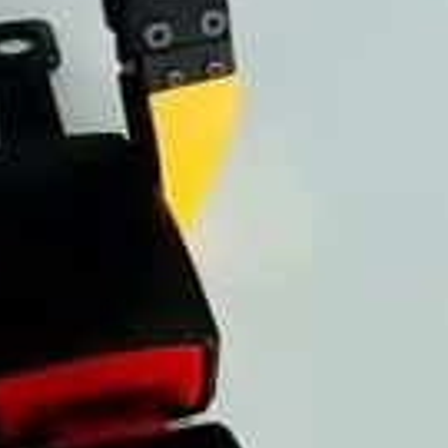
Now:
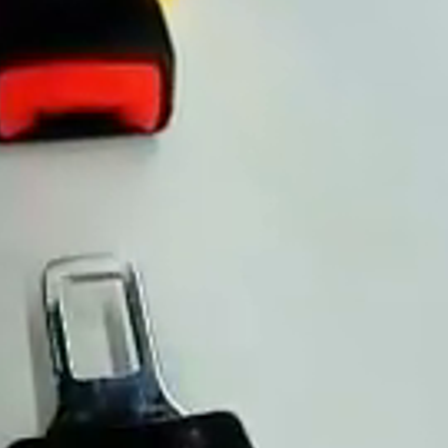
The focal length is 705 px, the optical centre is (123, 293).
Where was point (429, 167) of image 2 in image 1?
out of view
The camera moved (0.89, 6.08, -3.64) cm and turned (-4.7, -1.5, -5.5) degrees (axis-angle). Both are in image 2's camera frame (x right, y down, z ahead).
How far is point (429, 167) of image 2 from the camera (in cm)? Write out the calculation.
Match in image 1: out of view, so can't triangulate
Depth ≈ 20.0 cm
